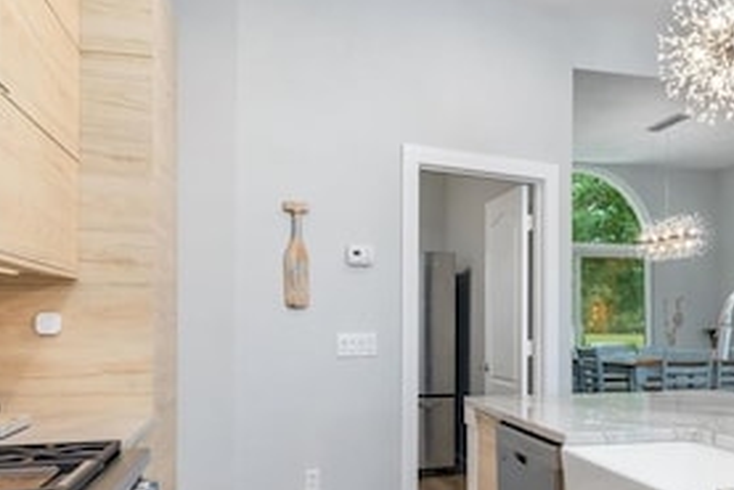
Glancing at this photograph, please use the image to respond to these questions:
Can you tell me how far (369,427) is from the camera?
3.82 metres

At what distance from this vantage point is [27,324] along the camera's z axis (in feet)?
9.51

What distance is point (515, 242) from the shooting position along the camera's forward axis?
4.54 metres

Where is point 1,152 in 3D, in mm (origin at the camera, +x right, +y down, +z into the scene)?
(-860, -211, 2151)

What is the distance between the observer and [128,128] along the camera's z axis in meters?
3.00

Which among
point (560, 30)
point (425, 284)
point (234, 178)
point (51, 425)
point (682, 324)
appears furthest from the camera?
point (682, 324)

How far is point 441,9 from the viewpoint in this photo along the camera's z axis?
4.21 meters

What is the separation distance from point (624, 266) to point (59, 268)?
7.12m

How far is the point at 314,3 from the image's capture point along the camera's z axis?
3.97 meters

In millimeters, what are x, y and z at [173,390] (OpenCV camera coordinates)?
(-776, 625, 3422)

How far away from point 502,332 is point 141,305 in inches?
98.4

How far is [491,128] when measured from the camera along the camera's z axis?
423cm

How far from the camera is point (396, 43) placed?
4.09 metres

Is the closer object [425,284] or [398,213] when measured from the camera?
[398,213]

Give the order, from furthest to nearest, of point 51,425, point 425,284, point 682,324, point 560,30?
point 682,324 → point 425,284 → point 560,30 → point 51,425

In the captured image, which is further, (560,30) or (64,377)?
(560,30)

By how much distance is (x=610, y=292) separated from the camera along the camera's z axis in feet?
28.1

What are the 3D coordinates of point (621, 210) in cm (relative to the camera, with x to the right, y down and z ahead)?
(297, -41, 867)

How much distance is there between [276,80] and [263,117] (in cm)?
19

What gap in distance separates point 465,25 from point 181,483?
2.69 metres

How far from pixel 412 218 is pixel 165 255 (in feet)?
4.11

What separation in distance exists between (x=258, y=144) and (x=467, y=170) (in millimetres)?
1072
